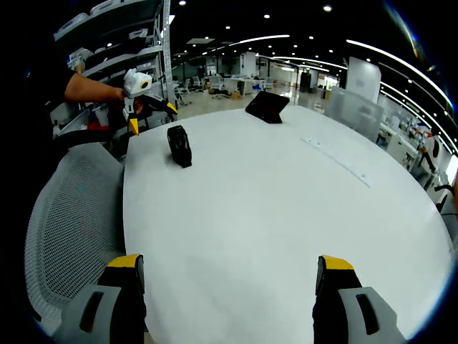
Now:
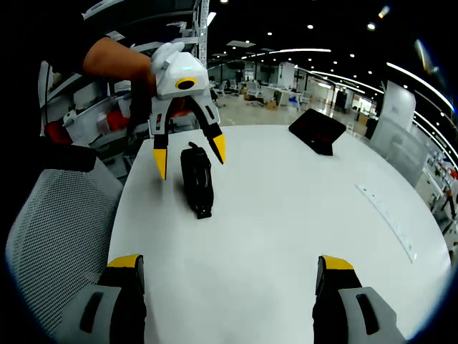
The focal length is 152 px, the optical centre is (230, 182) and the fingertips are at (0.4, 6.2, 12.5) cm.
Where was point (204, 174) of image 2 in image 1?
[184, 138]
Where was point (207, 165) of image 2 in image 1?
[185, 133]
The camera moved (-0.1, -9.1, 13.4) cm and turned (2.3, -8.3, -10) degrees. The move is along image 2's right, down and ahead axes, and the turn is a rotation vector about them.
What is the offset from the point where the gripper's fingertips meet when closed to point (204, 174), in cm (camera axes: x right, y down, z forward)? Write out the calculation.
Same point in image 1: (184, 138)
Lens distortion: too large to triangulate
Estimated depth ≈ 23.4 cm
Right of the camera ≈ -4.2 cm
Down from the camera ≈ -1.3 cm
Offset = (right, down, depth) - fingertips = (-4.2, -1.3, 23.4) - (0.4, 6.2, 12.5) = (-4.6, -7.5, 10.9) cm
Is that point where the fingertips would close? no
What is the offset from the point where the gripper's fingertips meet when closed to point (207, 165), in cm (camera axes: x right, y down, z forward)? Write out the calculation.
Same point in image 1: (185, 133)
Lens distortion: too large to triangulate
Estimated depth ≈ 23.7 cm
Right of the camera = (x - centre x) * depth / focal length = (207 - 230) * 23.7 / 152 = -3.6 cm
Down from the camera = (y - centre y) * depth / focal length = (165 - 182) * 23.7 / 152 = -2.7 cm
Offset = (right, down, depth) - fingertips = (-3.6, -2.7, 23.7) - (0.4, 6.2, 12.5) = (-4.0, -8.9, 11.2) cm
Is that point where the fingertips would close? no
